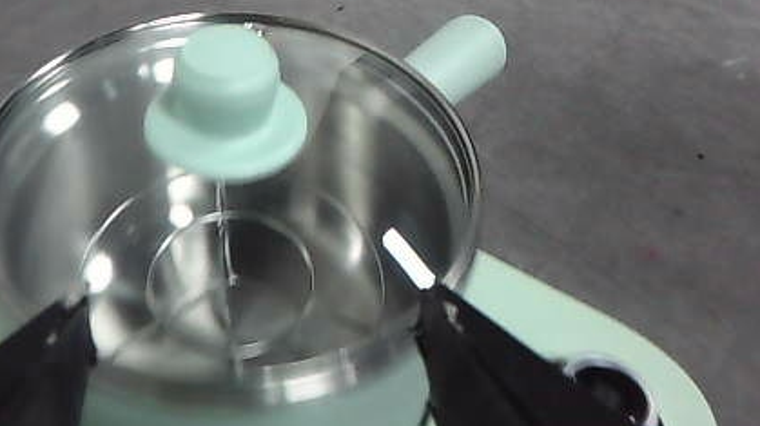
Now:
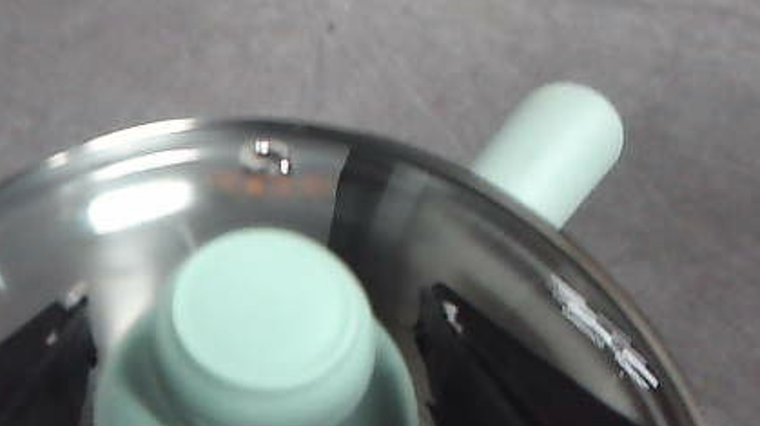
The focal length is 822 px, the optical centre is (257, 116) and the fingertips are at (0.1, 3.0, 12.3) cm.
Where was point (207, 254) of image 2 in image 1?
[202, 32]
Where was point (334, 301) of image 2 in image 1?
[262, 55]
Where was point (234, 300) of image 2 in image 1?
[213, 52]
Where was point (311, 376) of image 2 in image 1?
[245, 74]
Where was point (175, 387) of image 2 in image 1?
[181, 89]
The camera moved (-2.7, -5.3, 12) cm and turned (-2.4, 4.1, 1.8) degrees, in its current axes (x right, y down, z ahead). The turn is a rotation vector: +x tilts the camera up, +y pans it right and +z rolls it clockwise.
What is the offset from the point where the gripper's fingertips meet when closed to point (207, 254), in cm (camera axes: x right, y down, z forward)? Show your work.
Match in image 1: (202, 32)
Lens distortion: small
With the camera's turn undone = (202, 32) rotated by (2.4, -4.1, -1.8) degrees = (139, -1)
Parallax in y = -1 - 254 = -255 px
Pixels from centre = -1 - 116 = -117 px
Depth = (focal length * move down - pixels from centre * move ahead) / parallax = (822 * (-5.3) - (-117) * 12) / (-255) = (-4356.6 - (-1404)) / (-255) = -2952.6 / (-255) = 11.6 cm
Right of the camera = (x - centre x) * depth / focal length = (207 - 257) * 11.6 / 822 = -0.7 cm
Down from the camera = (y - centre y) * depth / focal length = (254 - 116) * 11.6 / 822 = 1.9 cm
From the fingertips = (right, down, depth) - fingertips = (-0.7, 1.9, 11.6) - (0.1, 3.0, 12.3) = (-0.8, -1.1, -0.7) cm
Between the fingers? maybe
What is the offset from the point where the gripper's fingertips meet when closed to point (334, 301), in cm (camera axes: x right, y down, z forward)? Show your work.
Match in image 1: (262, 55)
Lens distortion: small
With the camera's turn undone = (262, 55) rotated by (2.4, -4.1, -1.8) degrees = (201, 21)
Parallax in y = 21 - 301 = -280 px
Pixels from centre = 21 - 116 = -95 px
Depth = (focal length * move down - pixels from centre * move ahead) / parallax = (822 * (-5.3) - (-95) * 12) / (-280) = (-4356.6 - (-1140)) / (-280) = -3216.6 / (-280) = 11.5 cm
Right of the camera = (x - centre x) * depth / focal length = (334 - 257) * 11.5 / 822 = 1.1 cm
Down from the camera = (y - centre y) * depth / focal length = (301 - 116) * 11.5 / 822 = 2.6 cm
From the fingertips = (right, down, depth) - fingertips = (1.1, 2.6, 11.5) - (0.1, 3.0, 12.3) = (1.0, -0.4, -0.8) cm
Between the fingers? yes
